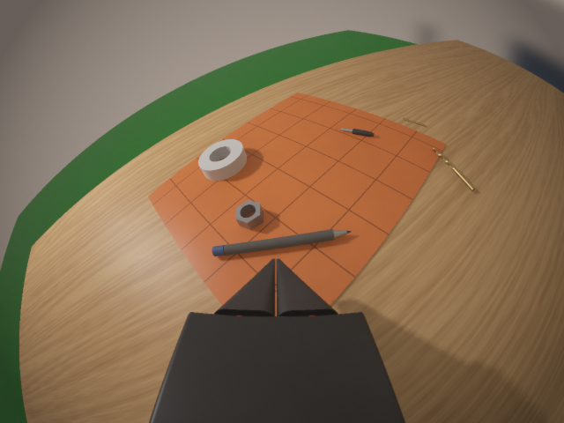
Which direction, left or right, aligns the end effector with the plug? right
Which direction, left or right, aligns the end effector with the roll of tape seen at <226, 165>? left
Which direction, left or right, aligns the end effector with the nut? left
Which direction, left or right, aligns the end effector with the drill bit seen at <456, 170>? right
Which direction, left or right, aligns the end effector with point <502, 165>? right
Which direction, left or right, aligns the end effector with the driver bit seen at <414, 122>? right
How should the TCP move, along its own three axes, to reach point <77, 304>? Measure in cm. left: 28.1, down: 10.2 and forward: 2.0
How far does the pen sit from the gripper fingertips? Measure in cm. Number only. 4.2
